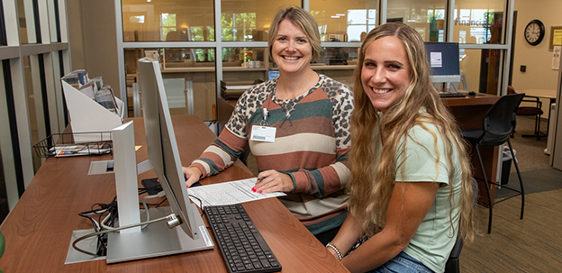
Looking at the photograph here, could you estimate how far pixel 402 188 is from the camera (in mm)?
1078

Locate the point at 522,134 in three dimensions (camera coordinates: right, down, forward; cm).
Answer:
(354, -3, 602)

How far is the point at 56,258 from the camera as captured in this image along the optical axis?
2.99 ft

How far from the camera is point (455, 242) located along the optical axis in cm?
117

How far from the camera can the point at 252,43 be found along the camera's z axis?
134 inches

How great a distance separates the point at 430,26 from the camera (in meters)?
3.91

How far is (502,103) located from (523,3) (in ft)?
19.6

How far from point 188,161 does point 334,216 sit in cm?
63

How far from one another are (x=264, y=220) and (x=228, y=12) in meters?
2.78

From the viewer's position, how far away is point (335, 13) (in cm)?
385

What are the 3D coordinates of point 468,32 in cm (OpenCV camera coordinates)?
(177, -98, 389)

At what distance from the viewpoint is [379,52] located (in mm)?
1180

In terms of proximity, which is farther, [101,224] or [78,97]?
[78,97]

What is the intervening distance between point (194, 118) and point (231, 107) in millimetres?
362

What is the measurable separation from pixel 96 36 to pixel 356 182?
5021mm

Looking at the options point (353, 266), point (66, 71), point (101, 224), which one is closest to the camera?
point (101, 224)

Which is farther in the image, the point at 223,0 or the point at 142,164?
the point at 223,0

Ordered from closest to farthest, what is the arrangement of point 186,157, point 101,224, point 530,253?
point 101,224 → point 186,157 → point 530,253

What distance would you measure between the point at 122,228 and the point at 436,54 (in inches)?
122

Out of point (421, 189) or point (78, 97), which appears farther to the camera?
point (78, 97)

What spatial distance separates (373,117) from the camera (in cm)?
136

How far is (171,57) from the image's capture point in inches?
129

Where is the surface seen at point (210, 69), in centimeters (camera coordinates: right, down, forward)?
(-58, -55, 340)
